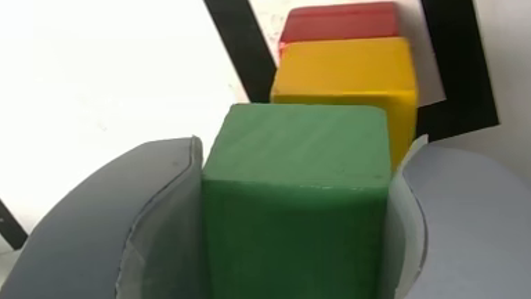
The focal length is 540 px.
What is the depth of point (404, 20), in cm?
21.1
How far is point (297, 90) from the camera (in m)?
0.156
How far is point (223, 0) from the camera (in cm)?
22.3
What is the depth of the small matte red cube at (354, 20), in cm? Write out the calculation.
True size ≈ 4.1 cm
Opposite edges: (282, 31), (395, 15)
Size in pixels = √((395 - 282)² + (31 - 15)²) = 114 px
Depth = focal length × true size / size in pixels = 540 × 4.1 / 114 = 19.4 cm
